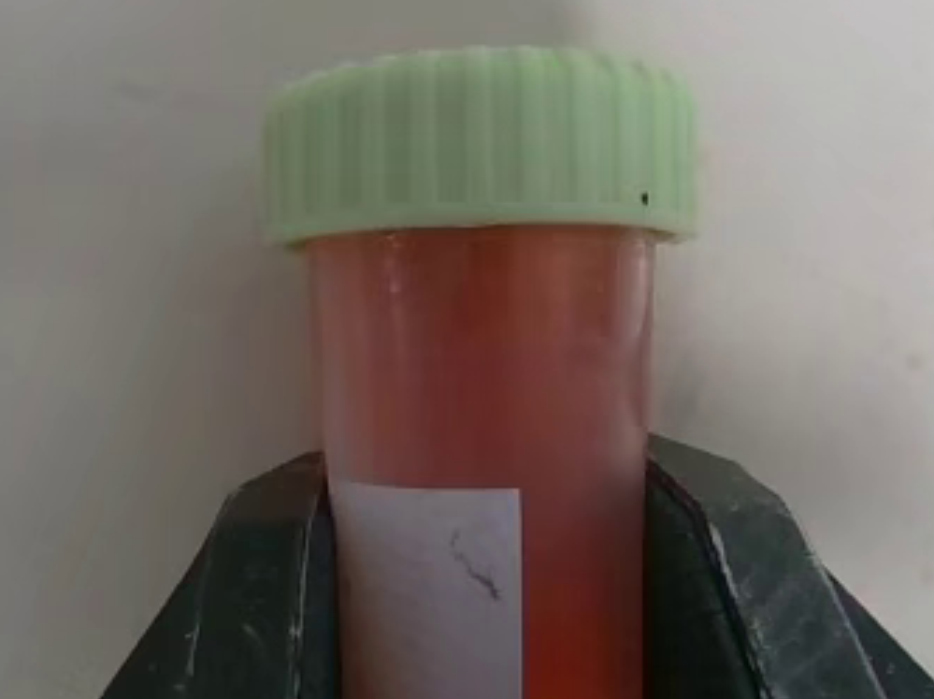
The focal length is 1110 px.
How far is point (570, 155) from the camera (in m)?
0.074
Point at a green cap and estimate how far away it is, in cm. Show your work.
Position in the image: (444, 136)
Edge pixels: (264, 148), (693, 139)
Span in the image = √((693 − 264)² + (148 − 139)²) = 429 px
Real span ≈ 3.1 cm
Depth = focal length × real span / span in the image = 1110 × 3.1 / 429 = 8.0 cm
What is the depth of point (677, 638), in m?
0.076
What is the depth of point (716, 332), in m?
0.103
